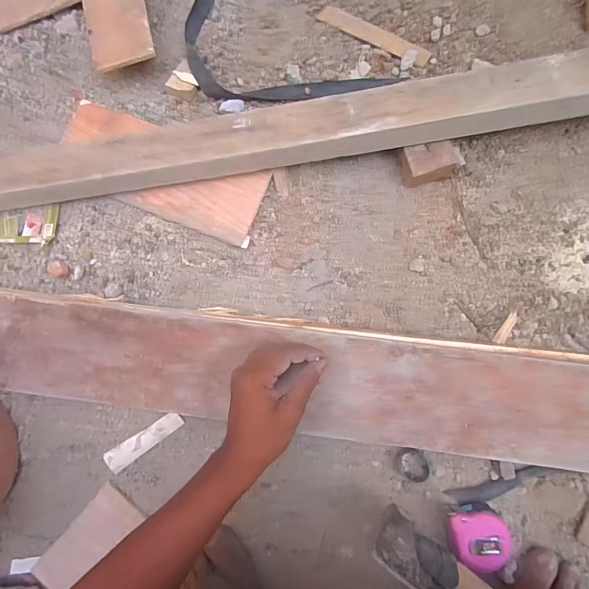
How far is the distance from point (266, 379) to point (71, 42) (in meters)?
0.572

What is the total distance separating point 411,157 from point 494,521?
43.8 cm

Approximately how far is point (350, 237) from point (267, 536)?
0.388 metres

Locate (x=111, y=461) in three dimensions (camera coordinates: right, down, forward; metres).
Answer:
(-0.235, 0.213, 0.495)

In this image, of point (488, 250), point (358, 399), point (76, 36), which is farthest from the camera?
point (76, 36)

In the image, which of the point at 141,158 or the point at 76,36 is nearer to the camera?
the point at 141,158

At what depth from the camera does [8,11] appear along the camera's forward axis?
1.866ft

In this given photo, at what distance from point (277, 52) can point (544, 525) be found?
0.700 meters

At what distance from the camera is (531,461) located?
0.433 metres

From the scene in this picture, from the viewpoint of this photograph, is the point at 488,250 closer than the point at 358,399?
No

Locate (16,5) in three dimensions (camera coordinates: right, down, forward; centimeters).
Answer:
(-40.8, -42.4, 56.7)

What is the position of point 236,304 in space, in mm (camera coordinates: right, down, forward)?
(-77, 14, 510)

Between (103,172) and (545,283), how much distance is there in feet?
1.864

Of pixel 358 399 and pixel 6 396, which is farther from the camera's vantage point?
pixel 6 396

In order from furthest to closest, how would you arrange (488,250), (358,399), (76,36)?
(76,36)
(488,250)
(358,399)

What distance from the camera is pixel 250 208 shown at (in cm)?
50.3

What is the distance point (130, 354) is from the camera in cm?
46.6

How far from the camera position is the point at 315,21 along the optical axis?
544 millimetres

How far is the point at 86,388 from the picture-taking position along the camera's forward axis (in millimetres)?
476

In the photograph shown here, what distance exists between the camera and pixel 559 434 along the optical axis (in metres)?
0.428

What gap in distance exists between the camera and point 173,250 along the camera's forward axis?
1.694ft

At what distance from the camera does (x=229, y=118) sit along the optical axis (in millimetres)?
472

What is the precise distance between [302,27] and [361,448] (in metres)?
0.577
